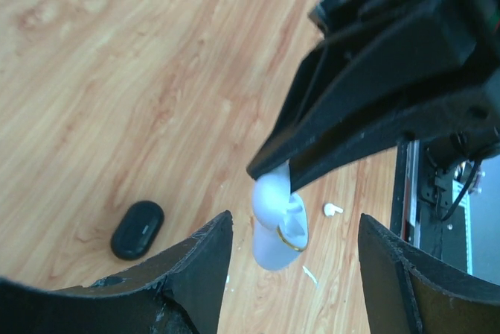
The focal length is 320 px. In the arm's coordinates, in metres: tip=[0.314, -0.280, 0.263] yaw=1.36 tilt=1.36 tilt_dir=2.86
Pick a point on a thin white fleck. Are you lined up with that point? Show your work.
Thin white fleck: at (306, 270)
Where the gripper would land if it went straight down: (283, 229)
Gap right in the picture ≈ 0.112 m
Gap up in the picture ≈ 0.032 m (measured parallel to the ground, though from here the point appears below the landing spot)
Picture right, in the arm's axes = (cos(yaw), sin(yaw)) = (cos(1.36), sin(1.36)) = (0.209, 0.978)
Picture up, in the arm's axes = (-sin(yaw), cos(yaw)) = (-0.978, 0.209)
Move = gap right × picture right + gap up × picture up = 0.112 × (0.209, 0.978) + 0.032 × (-0.978, 0.209) = (-0.008, 0.116) m
Goal = tip + move = (0.314, -0.280) + (-0.008, 0.116) = (0.306, -0.164) m
Distance to move = √((-0.008)² + 0.116²) = 0.116 m
Lined up (within 0.02 m)? 0.116 ≥ 0.02, so no
